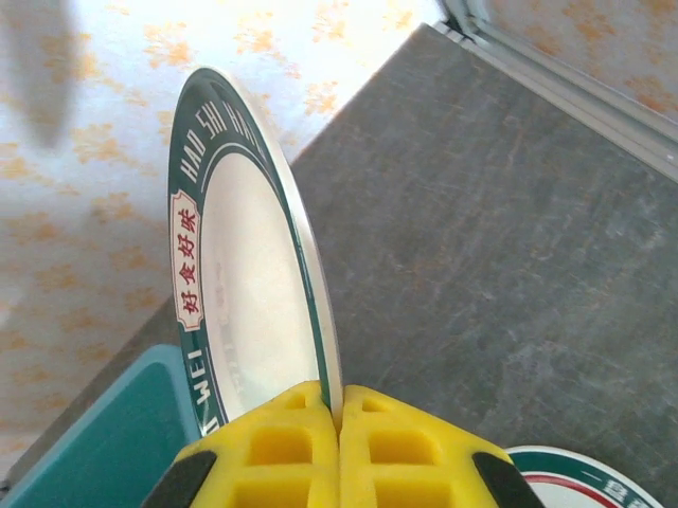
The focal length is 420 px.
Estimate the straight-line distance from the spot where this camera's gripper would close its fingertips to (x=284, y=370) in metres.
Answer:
0.068

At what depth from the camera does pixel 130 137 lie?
48.4cm

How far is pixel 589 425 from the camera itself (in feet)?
1.015

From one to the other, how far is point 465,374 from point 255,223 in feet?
0.946

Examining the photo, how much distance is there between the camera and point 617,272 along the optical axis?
1.084 feet

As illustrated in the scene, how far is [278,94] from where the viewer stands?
1.736 ft

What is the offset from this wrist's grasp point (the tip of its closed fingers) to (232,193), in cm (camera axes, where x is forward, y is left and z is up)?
(7.1, 4.4, 5.8)

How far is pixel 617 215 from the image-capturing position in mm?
343

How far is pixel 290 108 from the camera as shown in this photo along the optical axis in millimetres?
549

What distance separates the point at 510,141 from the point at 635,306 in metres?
0.193

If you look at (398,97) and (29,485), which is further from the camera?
(398,97)

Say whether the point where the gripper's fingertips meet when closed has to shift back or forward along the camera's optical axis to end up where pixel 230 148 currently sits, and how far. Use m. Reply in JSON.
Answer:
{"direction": "forward", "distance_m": 0.056}

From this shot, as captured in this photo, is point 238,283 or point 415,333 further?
point 415,333

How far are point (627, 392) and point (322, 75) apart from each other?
471 mm

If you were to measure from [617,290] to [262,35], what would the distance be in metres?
0.441

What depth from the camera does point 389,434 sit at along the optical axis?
2.77 inches

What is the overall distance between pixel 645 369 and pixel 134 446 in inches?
18.56

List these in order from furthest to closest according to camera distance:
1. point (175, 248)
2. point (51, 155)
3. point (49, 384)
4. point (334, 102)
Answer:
point (49, 384) → point (334, 102) → point (51, 155) → point (175, 248)

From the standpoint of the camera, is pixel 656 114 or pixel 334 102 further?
pixel 334 102

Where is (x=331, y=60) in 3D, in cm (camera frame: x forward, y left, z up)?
(52.8, 1.6, 24.3)

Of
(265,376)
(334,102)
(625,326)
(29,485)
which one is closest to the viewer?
(265,376)

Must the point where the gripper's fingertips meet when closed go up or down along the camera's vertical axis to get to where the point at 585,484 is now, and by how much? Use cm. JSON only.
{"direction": "down", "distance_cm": 13.1}

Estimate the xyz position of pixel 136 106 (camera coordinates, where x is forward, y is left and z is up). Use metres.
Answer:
(0.464, 0.234, 0.163)

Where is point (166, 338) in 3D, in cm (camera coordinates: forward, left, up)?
(65.1, 27.9, -13.8)

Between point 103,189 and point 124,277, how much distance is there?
6.36 inches

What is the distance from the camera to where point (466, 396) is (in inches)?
14.45

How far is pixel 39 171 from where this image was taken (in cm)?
46.5
